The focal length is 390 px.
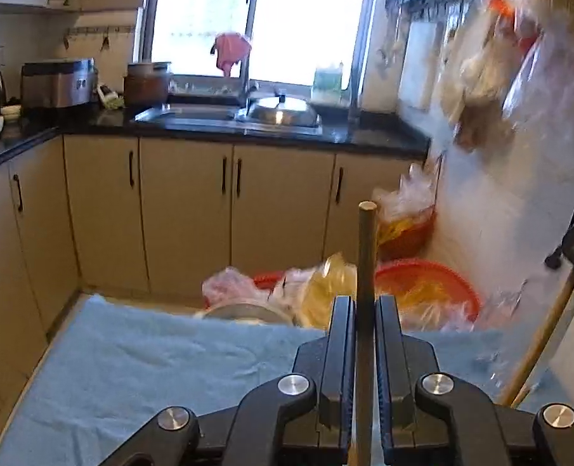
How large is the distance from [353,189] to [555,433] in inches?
54.14

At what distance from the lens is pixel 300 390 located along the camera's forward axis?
0.081 metres

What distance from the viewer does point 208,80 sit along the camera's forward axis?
1839 mm

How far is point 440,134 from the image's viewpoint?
1218 mm

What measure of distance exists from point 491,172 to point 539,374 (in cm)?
60.2

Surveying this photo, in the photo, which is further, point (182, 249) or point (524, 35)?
point (182, 249)

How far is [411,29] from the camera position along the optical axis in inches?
58.03

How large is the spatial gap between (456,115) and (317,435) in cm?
98.5

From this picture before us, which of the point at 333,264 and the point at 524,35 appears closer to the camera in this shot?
the point at 524,35

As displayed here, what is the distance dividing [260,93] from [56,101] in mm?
908

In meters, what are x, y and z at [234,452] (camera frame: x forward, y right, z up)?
(0.064, -0.011, -0.040)

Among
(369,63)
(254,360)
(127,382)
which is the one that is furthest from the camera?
(369,63)

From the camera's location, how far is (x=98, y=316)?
0.519 meters

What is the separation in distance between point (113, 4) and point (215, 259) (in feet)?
4.451

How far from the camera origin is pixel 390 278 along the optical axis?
95.1cm

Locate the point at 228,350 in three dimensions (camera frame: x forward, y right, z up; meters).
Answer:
(0.495, -0.080, -0.154)

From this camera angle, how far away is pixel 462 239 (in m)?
1.024

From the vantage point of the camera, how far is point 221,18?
173.9 centimetres

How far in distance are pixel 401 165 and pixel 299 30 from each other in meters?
0.917

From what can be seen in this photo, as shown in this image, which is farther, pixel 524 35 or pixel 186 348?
pixel 524 35

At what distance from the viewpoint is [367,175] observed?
4.521 feet

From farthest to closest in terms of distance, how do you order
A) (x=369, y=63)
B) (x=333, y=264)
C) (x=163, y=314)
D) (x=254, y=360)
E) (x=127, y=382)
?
1. (x=369, y=63)
2. (x=333, y=264)
3. (x=163, y=314)
4. (x=254, y=360)
5. (x=127, y=382)

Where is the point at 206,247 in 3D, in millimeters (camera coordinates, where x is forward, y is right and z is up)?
(1522, -320, -59)
